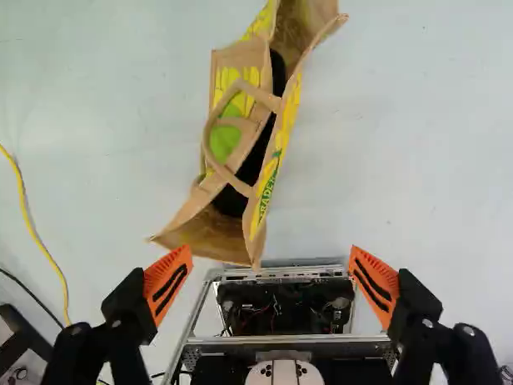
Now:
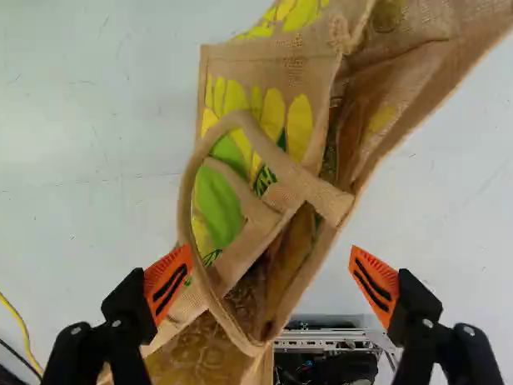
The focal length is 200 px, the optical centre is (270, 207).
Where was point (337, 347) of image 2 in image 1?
[321, 275]
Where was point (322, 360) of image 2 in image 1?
[309, 287]
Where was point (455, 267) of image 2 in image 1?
[409, 208]
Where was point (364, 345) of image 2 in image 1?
[342, 274]
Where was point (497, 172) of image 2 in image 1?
[424, 126]
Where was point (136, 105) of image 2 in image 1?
[169, 91]
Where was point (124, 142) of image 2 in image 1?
[160, 118]
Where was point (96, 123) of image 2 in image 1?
[141, 105]
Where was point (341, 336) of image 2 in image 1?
[323, 268]
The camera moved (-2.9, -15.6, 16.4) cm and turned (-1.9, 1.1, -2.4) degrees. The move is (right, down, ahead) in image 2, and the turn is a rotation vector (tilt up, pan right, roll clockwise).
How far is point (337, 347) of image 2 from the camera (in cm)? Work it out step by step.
Same point in image 1: (321, 275)
Lens distortion: small
Corrected for the turn = (321, 275) rotated by (1.9, -1.1, 2.4) degrees = (314, 269)
Disparity in y = 269 - 347 = -78 px
Pixels from centre = 269 - 207 = 62 px
Depth = (focal length * move down - pixels from centre * move ahead) / disparity = (200 * (-15.6) - 62 * 16.4) / (-78) = (-3120 - 1016.8) / (-78) = -4136.8 / (-78) = 53.0 cm
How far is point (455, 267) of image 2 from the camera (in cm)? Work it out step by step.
Same point in image 1: (409, 208)
Lens distortion: small
Corrected for the turn = (409, 208) rotated by (1.9, -1.1, 2.4) degrees = (403, 207)
Disparity in y = 207 - 267 = -60 px
Pixels from centre = 207 - 207 = 0 px
Depth = (focal length * move down - pixels from centre * move ahead) / disparity = (200 * (-15.6) - 0 * 16.4) / (-60) = (-3120 - 0) / (-60) = -3120 / (-60) = 52.0 cm
